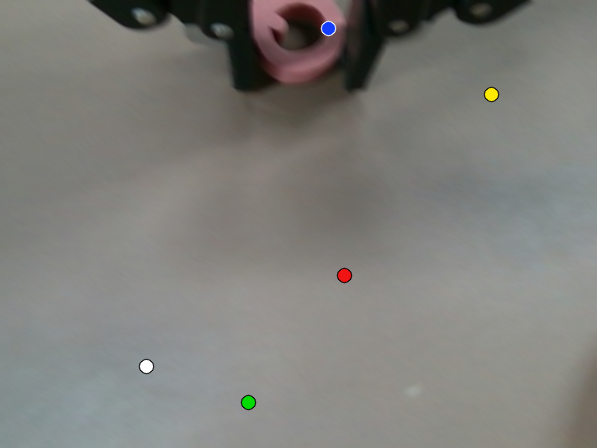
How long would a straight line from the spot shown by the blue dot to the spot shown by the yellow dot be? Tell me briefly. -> Around 0.064 m.
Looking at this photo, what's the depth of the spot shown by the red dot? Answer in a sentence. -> That's 0.151 m.
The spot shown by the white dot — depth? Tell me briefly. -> 0.141 m.
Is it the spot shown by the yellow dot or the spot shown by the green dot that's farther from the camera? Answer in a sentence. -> The spot shown by the yellow dot is more distant.
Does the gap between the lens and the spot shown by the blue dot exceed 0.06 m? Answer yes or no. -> Yes
